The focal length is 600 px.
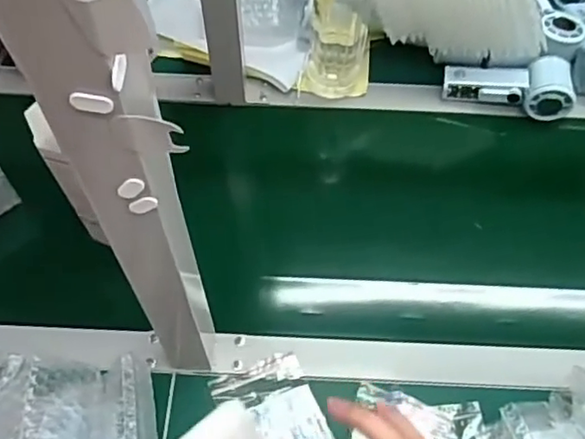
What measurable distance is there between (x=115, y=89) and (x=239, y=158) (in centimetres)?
68.5

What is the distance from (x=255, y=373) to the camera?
58.4 cm

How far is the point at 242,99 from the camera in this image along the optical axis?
0.749 meters

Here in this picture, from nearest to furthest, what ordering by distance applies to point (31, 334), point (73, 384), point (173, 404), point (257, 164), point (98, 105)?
point (98, 105), point (73, 384), point (173, 404), point (31, 334), point (257, 164)

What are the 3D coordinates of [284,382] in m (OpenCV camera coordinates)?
(-0.007, 0.157, 0.581)

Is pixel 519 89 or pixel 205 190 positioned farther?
pixel 205 190

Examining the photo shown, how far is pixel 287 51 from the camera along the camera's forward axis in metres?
0.779

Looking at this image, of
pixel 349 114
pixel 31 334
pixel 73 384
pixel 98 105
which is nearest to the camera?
pixel 98 105

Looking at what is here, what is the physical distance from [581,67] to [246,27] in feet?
1.371

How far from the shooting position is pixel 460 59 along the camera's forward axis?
0.731 m

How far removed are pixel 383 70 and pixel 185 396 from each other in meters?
0.476

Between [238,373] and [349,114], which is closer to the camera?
[238,373]

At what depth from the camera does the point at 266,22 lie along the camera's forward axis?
0.762 meters

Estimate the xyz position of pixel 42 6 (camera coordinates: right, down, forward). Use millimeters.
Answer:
(-89, -76, 219)

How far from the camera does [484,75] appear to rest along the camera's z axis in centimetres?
74.7

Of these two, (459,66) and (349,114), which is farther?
(349,114)

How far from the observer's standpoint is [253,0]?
2.500ft

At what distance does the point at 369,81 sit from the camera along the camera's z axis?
0.793 meters

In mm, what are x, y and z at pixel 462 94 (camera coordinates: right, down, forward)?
(213, -156, 757)

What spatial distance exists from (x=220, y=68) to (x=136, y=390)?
1.235 feet

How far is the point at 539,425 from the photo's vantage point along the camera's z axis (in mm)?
516

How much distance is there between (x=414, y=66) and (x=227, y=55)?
24.5 centimetres

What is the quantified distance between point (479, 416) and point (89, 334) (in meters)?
0.408
